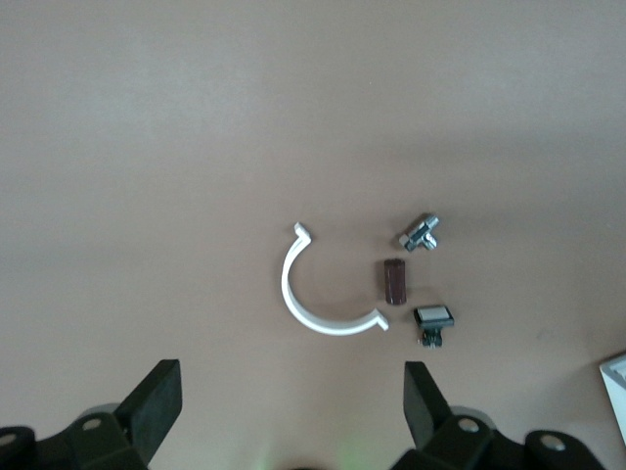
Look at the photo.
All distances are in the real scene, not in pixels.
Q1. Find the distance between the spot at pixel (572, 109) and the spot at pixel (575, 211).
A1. 13.9 cm.

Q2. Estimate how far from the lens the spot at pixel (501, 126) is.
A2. 48.8 cm.

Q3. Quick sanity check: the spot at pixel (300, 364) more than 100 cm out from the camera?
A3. No.

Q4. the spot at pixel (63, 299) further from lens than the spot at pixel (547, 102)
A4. Yes.

